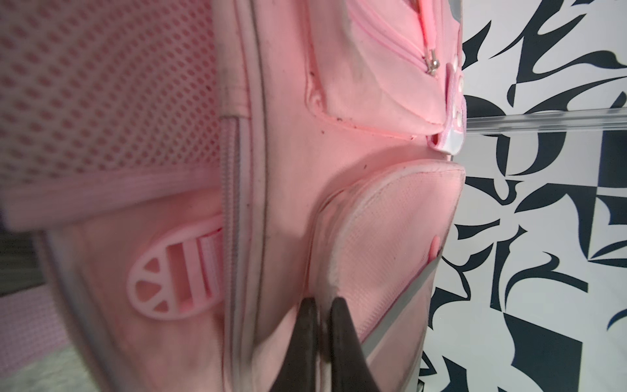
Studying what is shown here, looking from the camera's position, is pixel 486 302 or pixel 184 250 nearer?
pixel 184 250

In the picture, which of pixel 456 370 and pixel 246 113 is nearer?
pixel 246 113

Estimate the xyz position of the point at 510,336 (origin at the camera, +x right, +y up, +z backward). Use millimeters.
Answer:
(472, -345, -542)

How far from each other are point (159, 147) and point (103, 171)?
0.043 ft

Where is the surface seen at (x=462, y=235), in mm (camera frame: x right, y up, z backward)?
(420, -130, -649)

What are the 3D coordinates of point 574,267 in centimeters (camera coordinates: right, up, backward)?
(58.3, -17.1, -50.2)

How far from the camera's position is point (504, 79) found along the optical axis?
19.57 inches

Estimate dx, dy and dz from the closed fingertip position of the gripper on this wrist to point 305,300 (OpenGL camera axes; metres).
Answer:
(-0.005, 0.009, 0.005)

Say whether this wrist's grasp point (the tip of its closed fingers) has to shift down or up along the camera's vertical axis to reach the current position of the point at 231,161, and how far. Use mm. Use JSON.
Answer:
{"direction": "up", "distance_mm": 59}

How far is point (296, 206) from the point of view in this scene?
89mm

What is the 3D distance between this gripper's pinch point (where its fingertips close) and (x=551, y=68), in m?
0.65

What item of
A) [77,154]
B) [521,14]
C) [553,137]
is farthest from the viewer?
[553,137]

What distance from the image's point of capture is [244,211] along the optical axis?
0.07m

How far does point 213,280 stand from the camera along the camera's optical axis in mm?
80

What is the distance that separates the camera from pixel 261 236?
79 mm

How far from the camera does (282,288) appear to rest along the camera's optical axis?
3.51 inches

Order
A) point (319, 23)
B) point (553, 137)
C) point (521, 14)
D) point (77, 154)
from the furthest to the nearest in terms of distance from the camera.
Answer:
point (553, 137)
point (521, 14)
point (319, 23)
point (77, 154)

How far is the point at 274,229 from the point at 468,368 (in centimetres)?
77.5

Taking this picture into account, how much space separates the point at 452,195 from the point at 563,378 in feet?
1.94

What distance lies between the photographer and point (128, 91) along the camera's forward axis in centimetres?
5.4

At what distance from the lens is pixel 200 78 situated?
0.06 metres

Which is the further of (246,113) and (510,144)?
(510,144)

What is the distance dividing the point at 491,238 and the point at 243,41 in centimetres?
75.7

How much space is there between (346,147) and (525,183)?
72.4cm

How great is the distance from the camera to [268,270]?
8.3 cm

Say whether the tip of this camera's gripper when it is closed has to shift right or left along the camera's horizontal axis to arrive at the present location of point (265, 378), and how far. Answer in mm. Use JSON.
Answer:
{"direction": "left", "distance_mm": 21}

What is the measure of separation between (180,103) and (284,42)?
3.4 centimetres
